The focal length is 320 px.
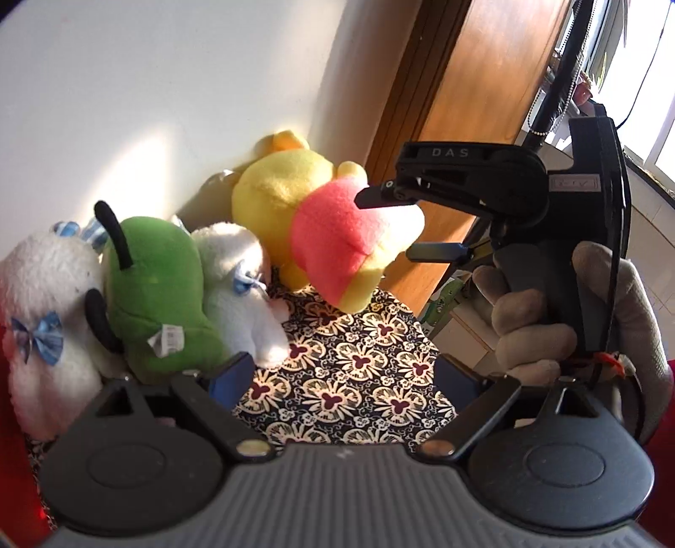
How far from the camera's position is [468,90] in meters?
0.32

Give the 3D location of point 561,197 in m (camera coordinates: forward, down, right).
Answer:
(0.140, -0.047, 0.121)

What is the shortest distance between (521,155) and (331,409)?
0.21 metres

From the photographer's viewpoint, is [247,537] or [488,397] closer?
[247,537]

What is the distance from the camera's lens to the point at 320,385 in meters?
0.24

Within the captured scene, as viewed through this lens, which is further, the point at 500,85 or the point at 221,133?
the point at 500,85

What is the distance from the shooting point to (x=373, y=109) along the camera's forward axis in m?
0.34

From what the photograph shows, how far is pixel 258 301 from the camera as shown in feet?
0.75

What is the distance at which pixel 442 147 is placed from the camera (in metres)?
0.14

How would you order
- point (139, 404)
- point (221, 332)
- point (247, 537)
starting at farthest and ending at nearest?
point (221, 332), point (139, 404), point (247, 537)

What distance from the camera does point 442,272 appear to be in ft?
2.24

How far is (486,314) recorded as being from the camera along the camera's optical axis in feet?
3.28

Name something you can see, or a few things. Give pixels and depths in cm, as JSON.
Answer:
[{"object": "pale wall", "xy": [147, 84], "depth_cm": 18.1}, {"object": "patterned cloth", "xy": [359, 371], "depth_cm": 25.7}, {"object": "wooden door", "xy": [464, 84], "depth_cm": 30.4}]

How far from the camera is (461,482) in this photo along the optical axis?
5.0 cm

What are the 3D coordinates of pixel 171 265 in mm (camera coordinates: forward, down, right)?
(161, -9, -101)

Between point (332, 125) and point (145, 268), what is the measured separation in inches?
10.64

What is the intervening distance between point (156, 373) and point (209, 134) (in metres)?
0.22

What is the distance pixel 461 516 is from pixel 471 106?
0.43 m
